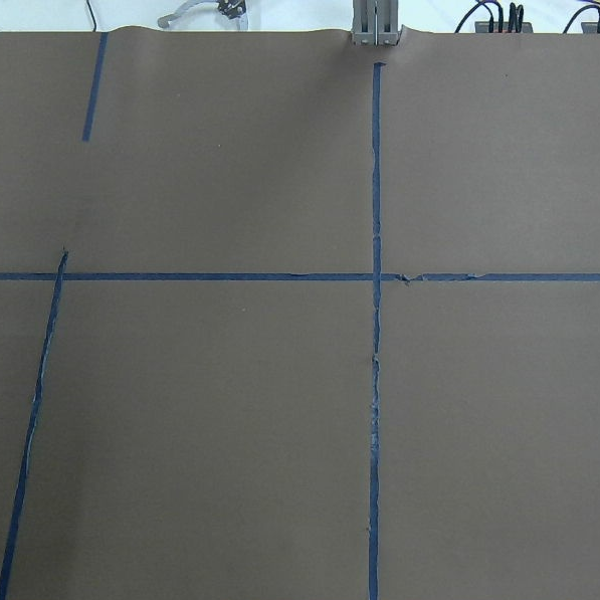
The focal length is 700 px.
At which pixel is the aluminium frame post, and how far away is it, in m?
(374, 22), 0.991 m
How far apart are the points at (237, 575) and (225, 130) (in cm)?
59.8
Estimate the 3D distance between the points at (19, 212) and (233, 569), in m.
0.555
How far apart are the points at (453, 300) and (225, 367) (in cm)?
29.5
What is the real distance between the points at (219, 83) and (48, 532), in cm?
64.3
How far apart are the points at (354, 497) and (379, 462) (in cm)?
5.0
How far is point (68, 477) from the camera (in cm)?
80.2
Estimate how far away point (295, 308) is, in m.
0.884
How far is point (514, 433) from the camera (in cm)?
82.5
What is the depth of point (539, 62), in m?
1.025
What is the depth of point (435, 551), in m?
0.778
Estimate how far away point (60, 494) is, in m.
0.793
